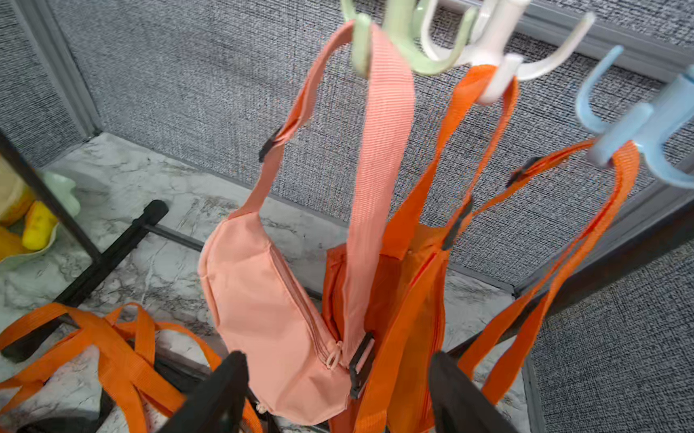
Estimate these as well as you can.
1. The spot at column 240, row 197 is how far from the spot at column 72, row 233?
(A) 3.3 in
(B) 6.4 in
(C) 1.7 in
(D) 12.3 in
D
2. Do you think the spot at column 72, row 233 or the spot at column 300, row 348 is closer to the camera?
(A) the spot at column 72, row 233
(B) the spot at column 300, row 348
B
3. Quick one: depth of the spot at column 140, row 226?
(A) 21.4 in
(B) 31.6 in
A
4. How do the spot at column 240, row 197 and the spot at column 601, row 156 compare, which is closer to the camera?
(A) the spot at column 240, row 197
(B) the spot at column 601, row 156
B
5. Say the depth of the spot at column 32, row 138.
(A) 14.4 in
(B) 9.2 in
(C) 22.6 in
C
